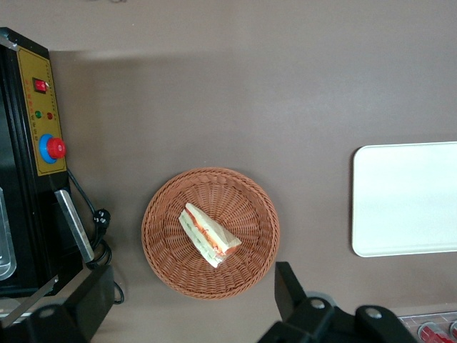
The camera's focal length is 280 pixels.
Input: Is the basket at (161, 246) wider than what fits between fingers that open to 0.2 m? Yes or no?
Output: yes
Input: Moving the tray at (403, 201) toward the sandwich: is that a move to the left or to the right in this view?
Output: left
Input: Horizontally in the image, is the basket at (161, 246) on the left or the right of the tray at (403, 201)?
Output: left
